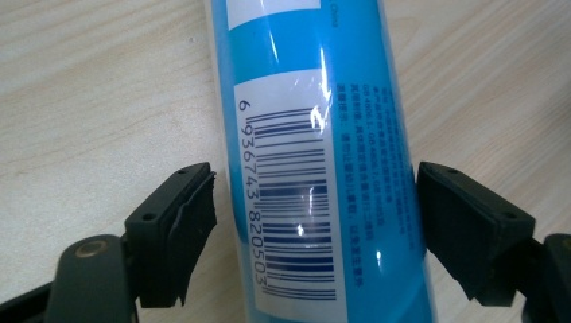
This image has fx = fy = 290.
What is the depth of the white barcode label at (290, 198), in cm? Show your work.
Actual size ≈ 2.4 cm
Edge pixels: (246, 203), (336, 194)
Apparent size = √((336 − 246)² + (203 − 194)²) = 90 px
Distance = focal length × actual size ÷ apparent size = 290 × 2.4 ÷ 90 = 7.7 cm
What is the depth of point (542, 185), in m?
0.159
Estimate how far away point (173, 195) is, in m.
0.073
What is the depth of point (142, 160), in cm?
11.4
